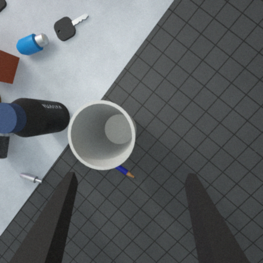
Along the optical axis, the point at (x=244, y=132) is offset behind the bottle at (x=33, y=117) by 3 centimeters.
The camera is separated from the bolt at (x=4, y=144) by 27 centimeters.
Measured in 3D, the distance from the key at (x=67, y=26) to the cup at (x=101, y=134) is 15 centimeters.
From where the picture was taken, the cup at (x=101, y=134) is about 24 centimeters away.
